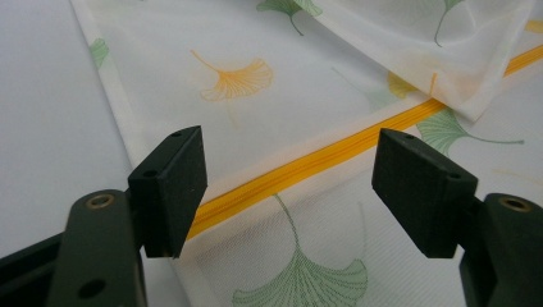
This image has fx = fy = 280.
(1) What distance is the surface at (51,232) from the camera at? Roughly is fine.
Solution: ~0.12 m
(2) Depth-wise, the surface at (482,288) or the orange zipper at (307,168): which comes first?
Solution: the surface at (482,288)
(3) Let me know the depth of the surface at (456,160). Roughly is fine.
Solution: ~0.16 m
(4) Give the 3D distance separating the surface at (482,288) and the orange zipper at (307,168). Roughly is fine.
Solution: ~0.09 m
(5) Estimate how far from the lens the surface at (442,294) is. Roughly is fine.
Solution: ~0.12 m
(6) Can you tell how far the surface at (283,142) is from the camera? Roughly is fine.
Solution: ~0.16 m
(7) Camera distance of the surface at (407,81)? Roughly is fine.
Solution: ~0.19 m
